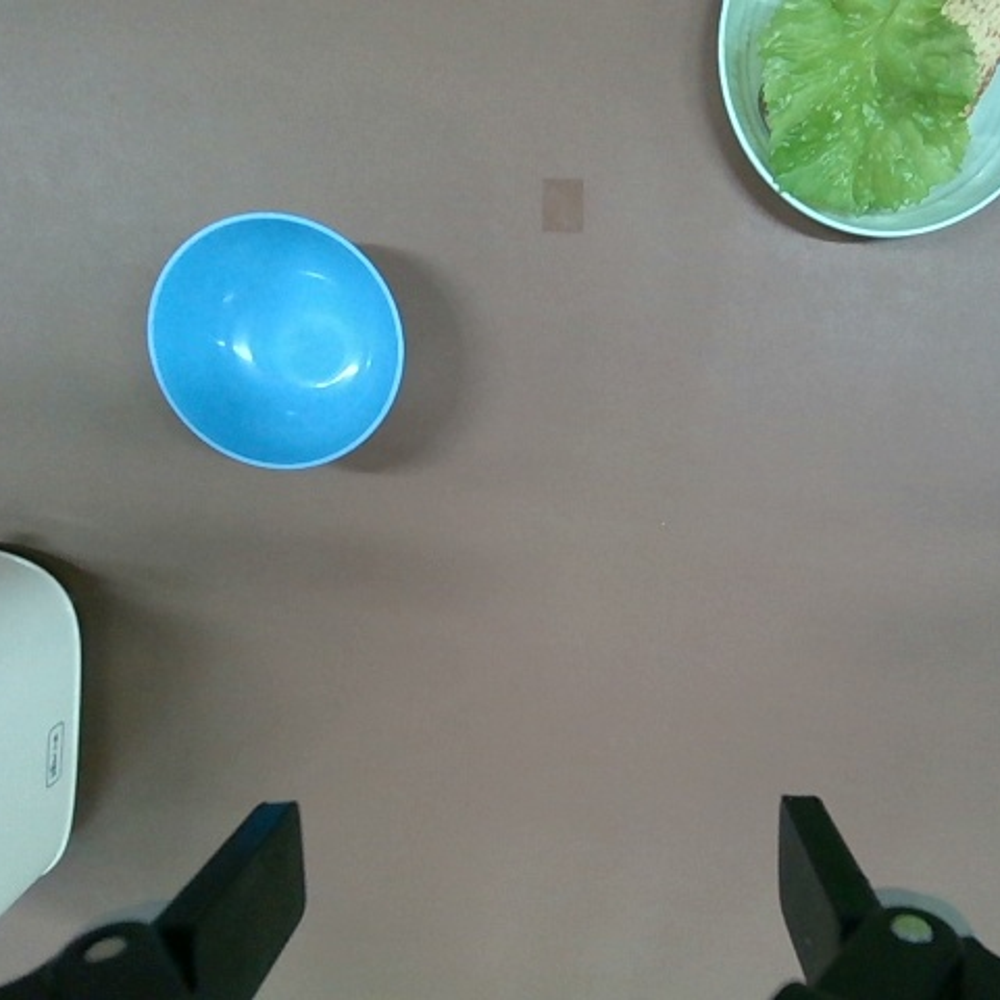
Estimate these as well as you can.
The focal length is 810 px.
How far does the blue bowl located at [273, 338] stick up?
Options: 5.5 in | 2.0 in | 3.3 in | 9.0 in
2.0 in
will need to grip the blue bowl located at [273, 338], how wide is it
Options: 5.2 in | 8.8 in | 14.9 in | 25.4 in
5.2 in
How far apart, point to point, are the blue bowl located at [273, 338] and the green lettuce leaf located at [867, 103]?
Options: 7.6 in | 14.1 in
14.1 in
